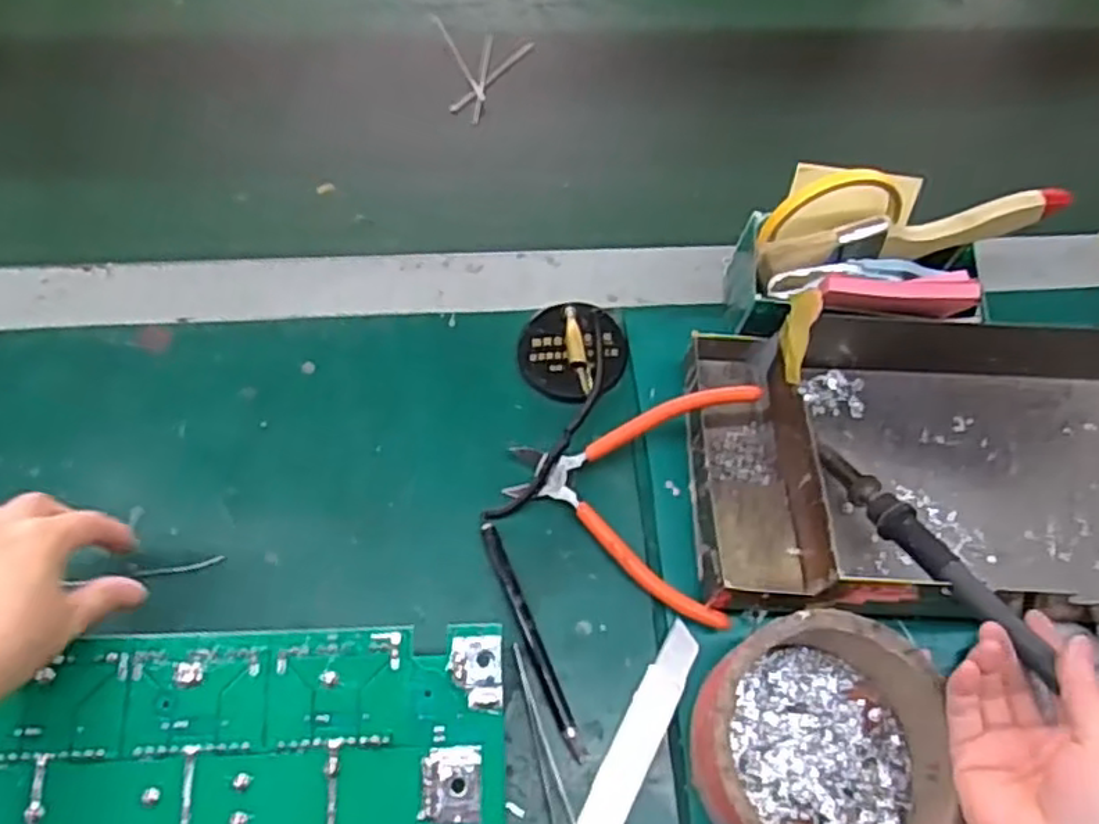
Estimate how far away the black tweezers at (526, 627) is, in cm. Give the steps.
Opposite edges: (483, 523), (579, 760)
Actual size across the view ≈ 13.9 cm
Apparent size = √((579 - 483)² + (760 - 523)²) = 256 px
Focal length ≈ 820 px
Depth = focal length × actual size / apparent size = 820 × 13.9 / 256 = 44.5 cm
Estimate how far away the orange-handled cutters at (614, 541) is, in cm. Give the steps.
Opposite edges: (722, 386), (720, 630)
Actual size across the view ≈ 14.1 cm
Apparent size = √((722 - 720)² + (630 - 386)²) = 244 px
Depth = focal length × actual size / apparent size = 820 × 14.1 / 244 = 47.4 cm
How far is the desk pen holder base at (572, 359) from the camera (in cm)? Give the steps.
Opposite edges: (517, 352), (629, 352)
Actual size across the view ≈ 7.1 cm
Apparent size = 629 - 517 = 112 px
Depth = focal length × actual size / apparent size = 820 × 7.1 / 112 = 52.0 cm
